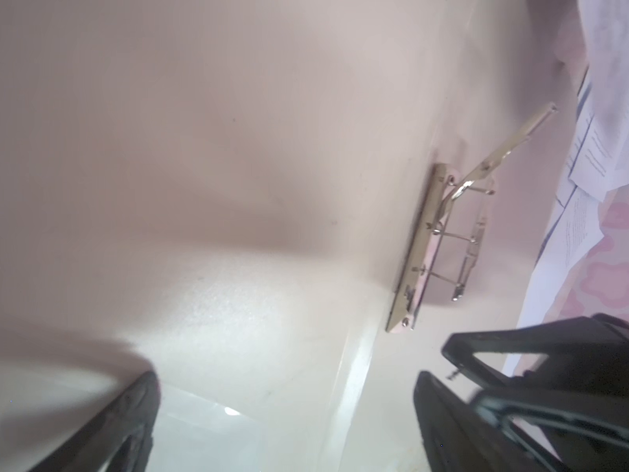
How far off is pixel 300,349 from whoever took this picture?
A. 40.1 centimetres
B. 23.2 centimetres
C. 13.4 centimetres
C
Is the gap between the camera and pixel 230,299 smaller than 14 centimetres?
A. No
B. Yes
B
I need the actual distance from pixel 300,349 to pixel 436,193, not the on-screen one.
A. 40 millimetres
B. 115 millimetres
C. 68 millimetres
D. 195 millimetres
B
